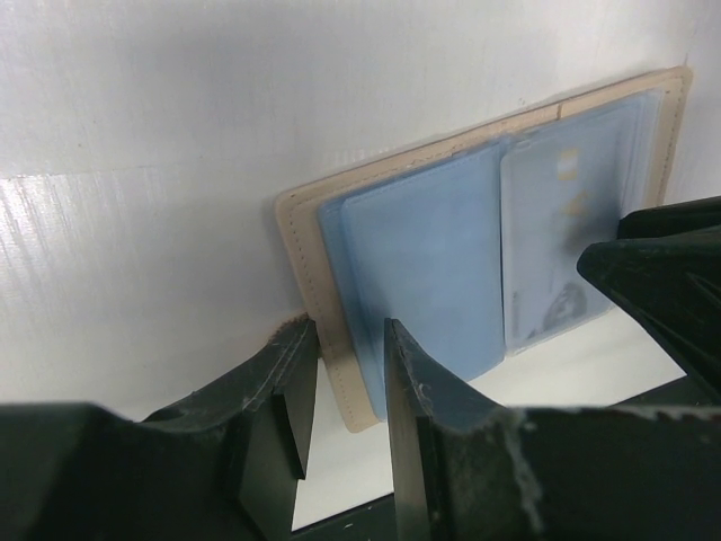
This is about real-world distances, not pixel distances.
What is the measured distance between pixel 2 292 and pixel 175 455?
3.72 inches

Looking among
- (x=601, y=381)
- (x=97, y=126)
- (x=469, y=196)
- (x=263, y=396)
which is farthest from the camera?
(x=601, y=381)

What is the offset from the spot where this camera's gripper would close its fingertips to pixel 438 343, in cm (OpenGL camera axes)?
(3.4, -1.1, -2.5)

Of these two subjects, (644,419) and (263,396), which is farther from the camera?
(263,396)

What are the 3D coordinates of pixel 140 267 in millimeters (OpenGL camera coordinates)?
(-61, 2, -119)

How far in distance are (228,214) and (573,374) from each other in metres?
0.203

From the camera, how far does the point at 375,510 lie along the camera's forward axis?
0.218m

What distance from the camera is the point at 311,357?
0.126 m

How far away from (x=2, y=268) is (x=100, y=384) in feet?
0.139

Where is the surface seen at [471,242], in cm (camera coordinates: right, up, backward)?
(3.8, 1.1, -15.9)

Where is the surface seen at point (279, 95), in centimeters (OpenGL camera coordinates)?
(-2.2, 4.7, -11.4)

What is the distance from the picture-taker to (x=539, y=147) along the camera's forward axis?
6.03 inches

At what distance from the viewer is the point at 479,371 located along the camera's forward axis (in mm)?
194

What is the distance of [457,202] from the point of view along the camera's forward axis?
149 millimetres

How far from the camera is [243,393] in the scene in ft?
0.266

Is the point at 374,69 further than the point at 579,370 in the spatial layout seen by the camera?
No

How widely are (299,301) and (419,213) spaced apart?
0.160 feet

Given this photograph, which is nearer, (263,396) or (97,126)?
(263,396)

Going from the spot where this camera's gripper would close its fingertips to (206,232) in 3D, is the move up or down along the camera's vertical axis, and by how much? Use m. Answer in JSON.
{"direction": "up", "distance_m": 0.028}

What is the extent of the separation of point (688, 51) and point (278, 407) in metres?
0.195

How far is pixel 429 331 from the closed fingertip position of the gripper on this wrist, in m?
0.036

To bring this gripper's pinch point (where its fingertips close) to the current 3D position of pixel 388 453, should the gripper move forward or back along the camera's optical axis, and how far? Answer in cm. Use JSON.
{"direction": "forward", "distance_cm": 5.1}

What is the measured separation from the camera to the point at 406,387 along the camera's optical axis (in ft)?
0.284

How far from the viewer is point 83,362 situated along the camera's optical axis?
0.406 ft

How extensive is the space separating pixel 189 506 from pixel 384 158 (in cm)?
10.7

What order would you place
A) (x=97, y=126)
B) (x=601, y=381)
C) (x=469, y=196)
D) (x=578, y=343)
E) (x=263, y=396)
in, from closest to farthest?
(x=263, y=396)
(x=97, y=126)
(x=469, y=196)
(x=578, y=343)
(x=601, y=381)

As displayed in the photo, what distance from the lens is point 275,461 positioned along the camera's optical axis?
79 mm
